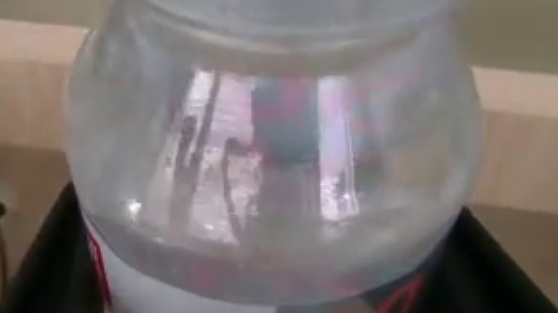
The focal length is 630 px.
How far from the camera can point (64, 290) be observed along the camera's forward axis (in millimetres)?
92

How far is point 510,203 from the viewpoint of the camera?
612 mm

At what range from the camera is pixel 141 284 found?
90mm

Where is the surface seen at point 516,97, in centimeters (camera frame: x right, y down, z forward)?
(11.9, -2.9, 34.0)

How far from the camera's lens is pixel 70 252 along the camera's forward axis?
99 millimetres

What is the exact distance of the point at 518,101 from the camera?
342 mm

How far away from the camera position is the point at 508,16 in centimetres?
36.4

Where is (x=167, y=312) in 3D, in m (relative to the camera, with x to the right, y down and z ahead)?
(-0.017, 0.023, 0.091)

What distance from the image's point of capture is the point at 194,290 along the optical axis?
8.5 cm

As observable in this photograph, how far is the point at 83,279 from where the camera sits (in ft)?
0.325

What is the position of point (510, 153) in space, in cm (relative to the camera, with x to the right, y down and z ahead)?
(19.5, 0.0, 56.5)

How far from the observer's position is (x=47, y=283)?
93 millimetres
